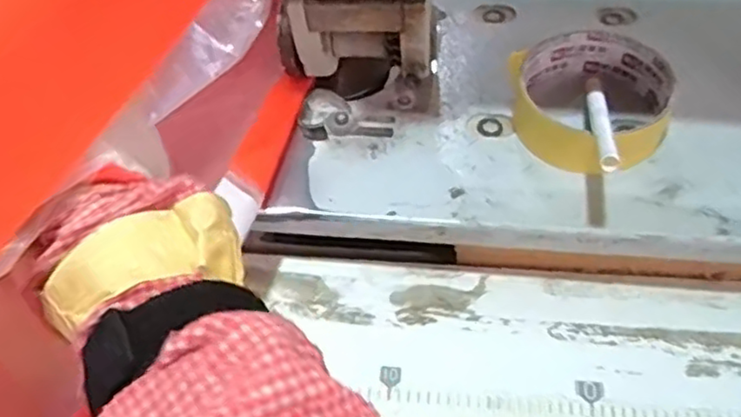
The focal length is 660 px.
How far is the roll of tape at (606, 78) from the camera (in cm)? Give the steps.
Edge pixels: (510, 79), (676, 79)
Real span ≈ 9.0 cm
Span in the image = 676 - 510 = 166 px
Distance from the camera = focal length * real span / span in the image = 660 * 9.0 / 166 = 35.8 cm
